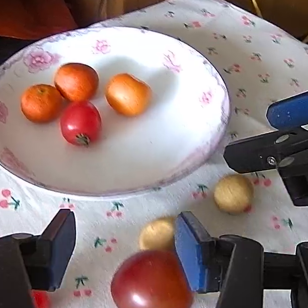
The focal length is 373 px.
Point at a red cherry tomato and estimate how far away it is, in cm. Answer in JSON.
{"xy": [80, 123], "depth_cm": 24.8}
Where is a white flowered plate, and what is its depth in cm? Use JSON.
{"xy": [173, 156], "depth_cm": 25.3}
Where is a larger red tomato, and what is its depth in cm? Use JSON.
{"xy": [151, 286], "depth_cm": 16.0}
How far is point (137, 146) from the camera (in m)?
0.26
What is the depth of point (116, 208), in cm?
23.4
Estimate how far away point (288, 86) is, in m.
0.32
